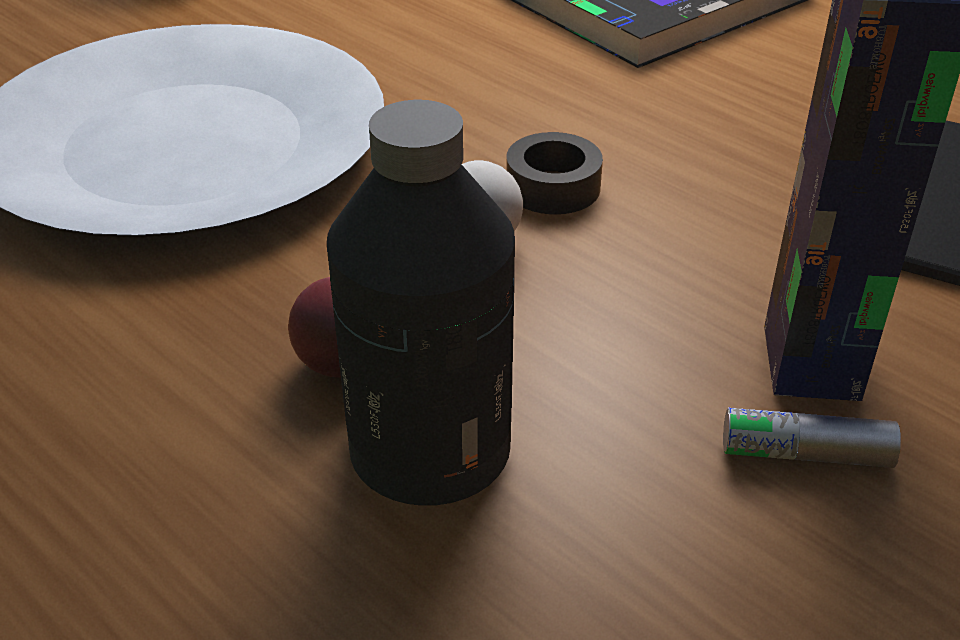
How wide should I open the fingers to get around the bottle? ~0.062 metres
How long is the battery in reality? ~0.067 metres
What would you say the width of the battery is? ~0.017 metres
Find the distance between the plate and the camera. ~0.636 metres
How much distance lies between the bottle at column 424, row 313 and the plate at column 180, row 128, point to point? ~0.326 metres
